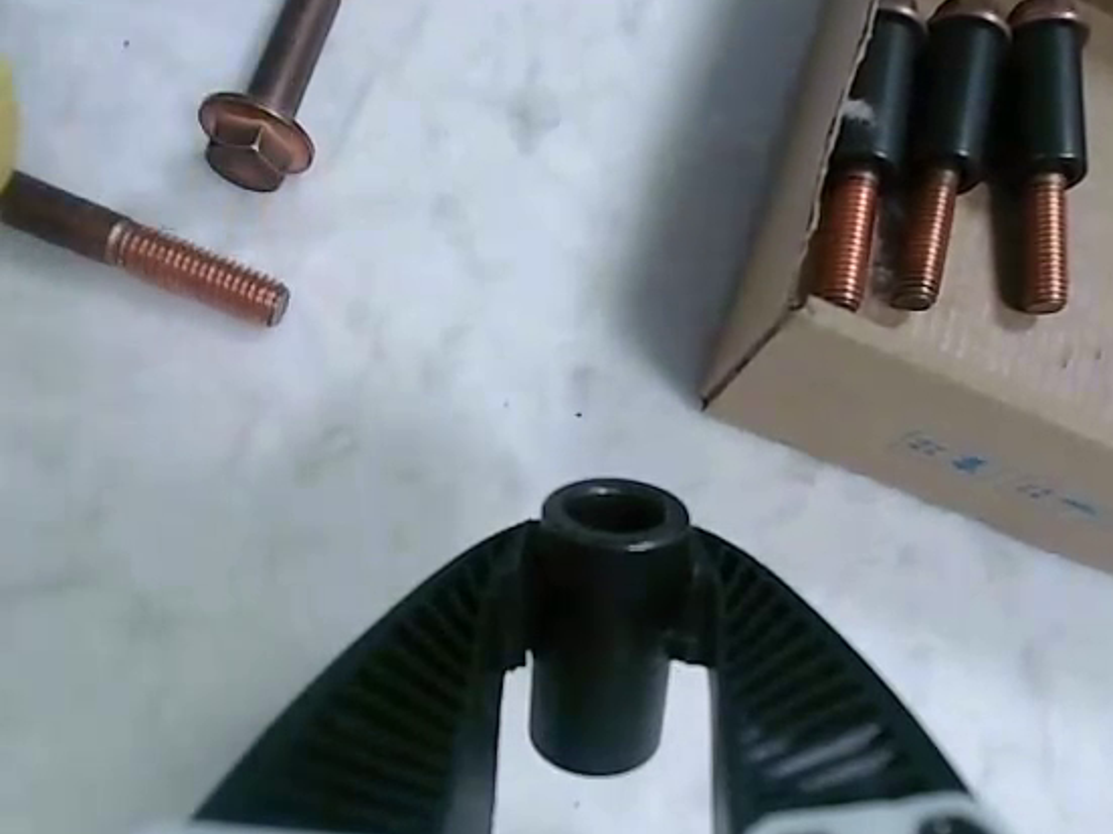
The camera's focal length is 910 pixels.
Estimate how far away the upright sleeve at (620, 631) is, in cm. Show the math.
True size ~ 4.2 cm
Endpoints: (620, 479), (620, 774)
Apparent size = 774 - 479 = 295 px
Distance = focal length * true size / apparent size = 910 * 4.2 / 295 = 13.0 cm
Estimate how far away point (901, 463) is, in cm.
17.5
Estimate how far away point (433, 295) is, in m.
0.185
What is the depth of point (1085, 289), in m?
0.214
